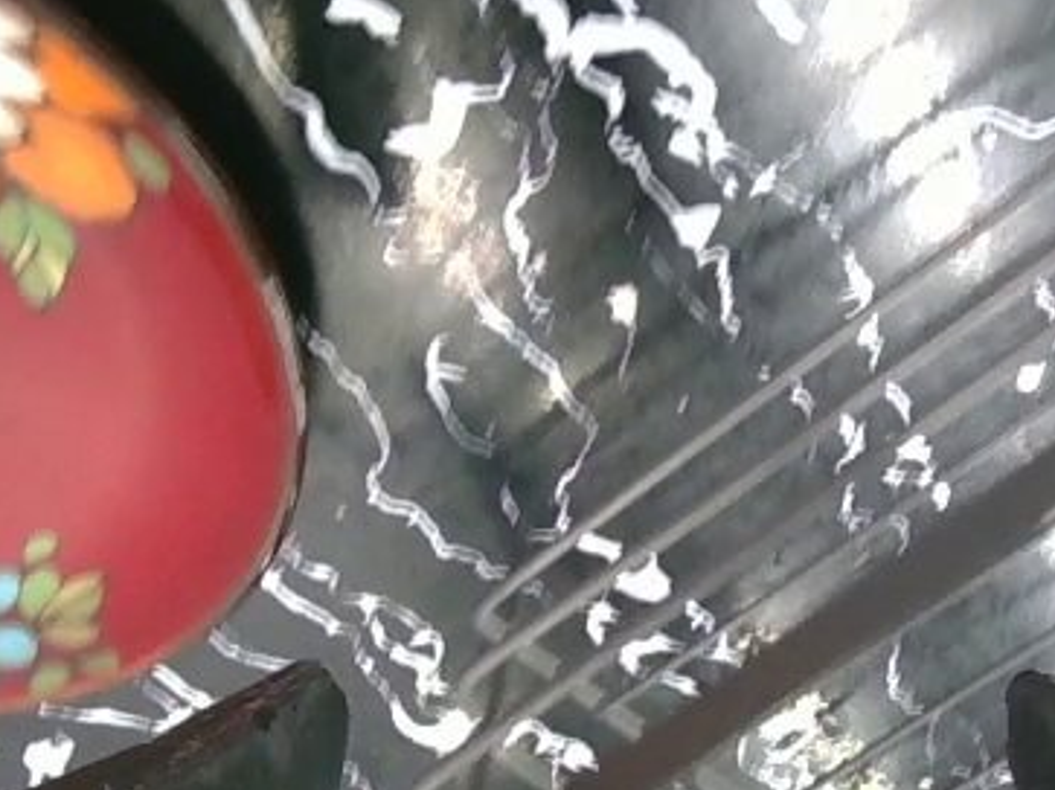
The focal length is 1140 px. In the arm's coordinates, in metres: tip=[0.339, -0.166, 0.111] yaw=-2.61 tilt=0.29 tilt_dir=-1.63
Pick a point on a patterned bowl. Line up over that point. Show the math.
Patterned bowl: pixel (36, 390)
Spot straight below the gripper: (608, 352)
Gap right in the image ≈ -0.107 m
Gap up in the image ≈ 0.002 m
Image right, in the arm's axes = (cos(yaw), sin(yaw)) = (cos(-2.61), sin(-2.61)) = (-0.862, -0.507)
Image up, in the arm's axes = (-sin(yaw), cos(yaw)) = (0.507, -0.862)
Move = gap right × image right + gap up × image up = -0.107 × (-0.862, -0.507) + 0.002 × (0.507, -0.862) = (0.093, 0.053) m
Target = tip + move = (0.339, -0.166) + (0.093, 0.053) = (0.432, -0.113) m
Length of the move = √(0.093² + 0.053²) = 0.107 m
Already lined up (within 0.02 m)? 0.107 ≥ 0.02, so no
